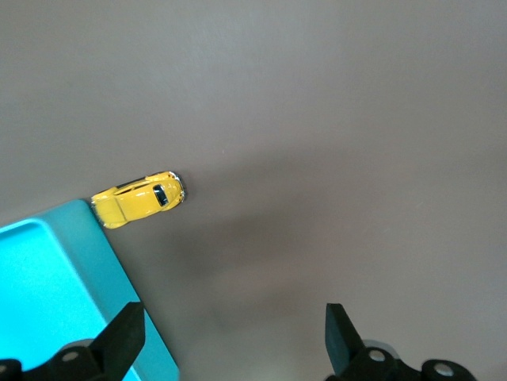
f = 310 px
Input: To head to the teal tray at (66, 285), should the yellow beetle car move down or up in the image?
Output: Down.
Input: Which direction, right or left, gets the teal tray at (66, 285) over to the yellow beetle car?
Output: Right.
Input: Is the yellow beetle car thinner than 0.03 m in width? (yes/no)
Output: No.
